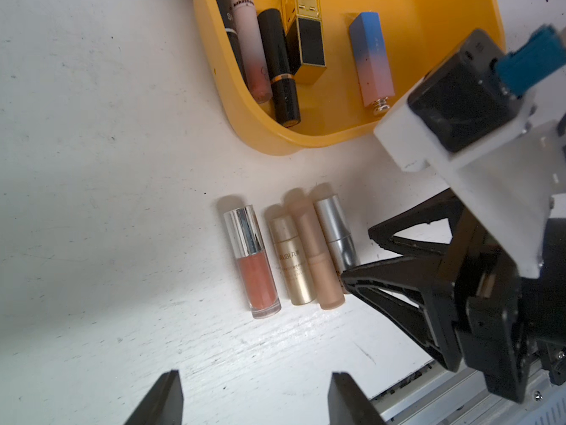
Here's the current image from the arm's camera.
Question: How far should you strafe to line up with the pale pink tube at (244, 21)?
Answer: left: 0.6 inches

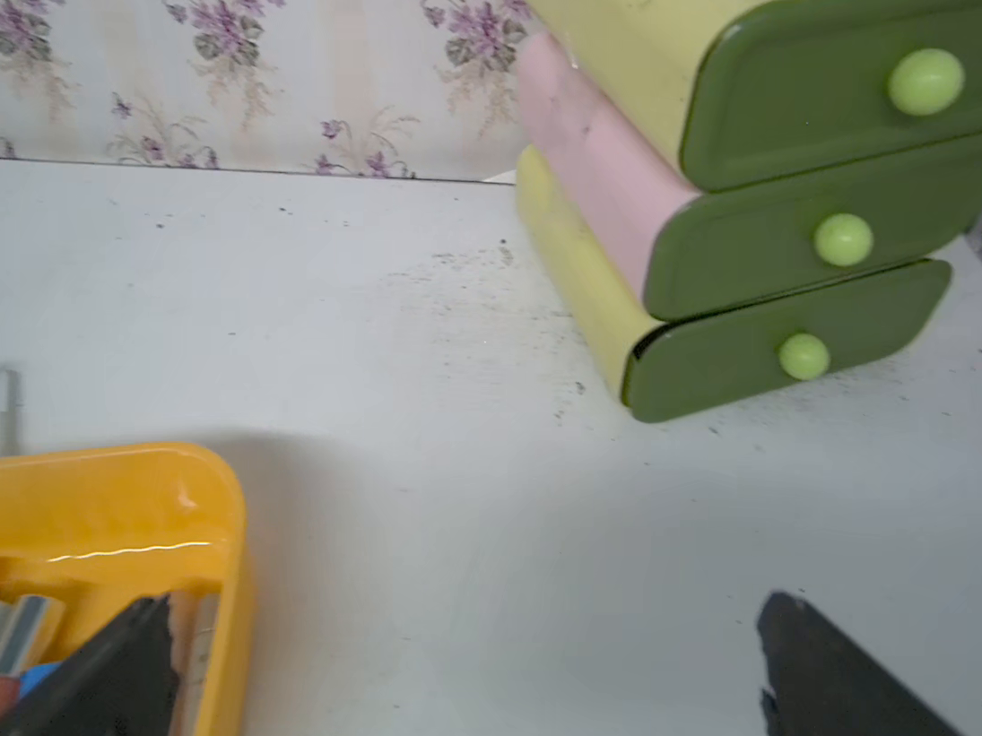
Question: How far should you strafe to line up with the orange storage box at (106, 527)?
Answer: left: 7.2 inches

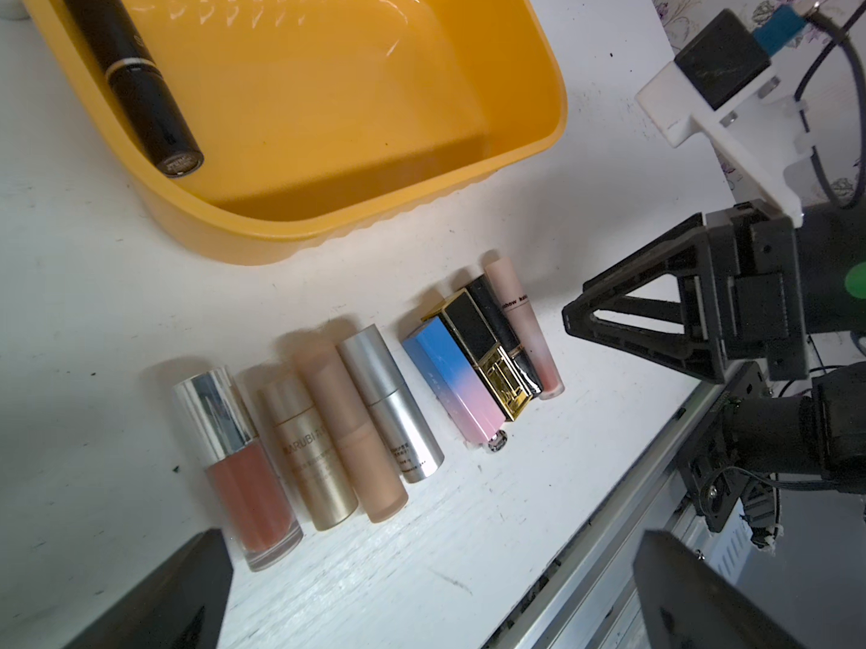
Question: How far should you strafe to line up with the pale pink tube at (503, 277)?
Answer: right: 1.5 inches

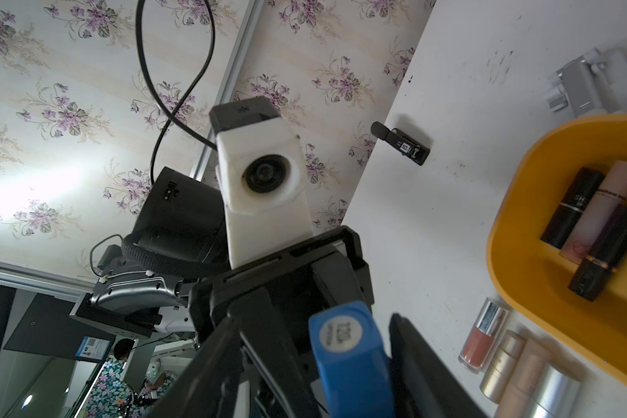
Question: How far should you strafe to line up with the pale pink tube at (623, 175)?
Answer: right: 10.4 inches

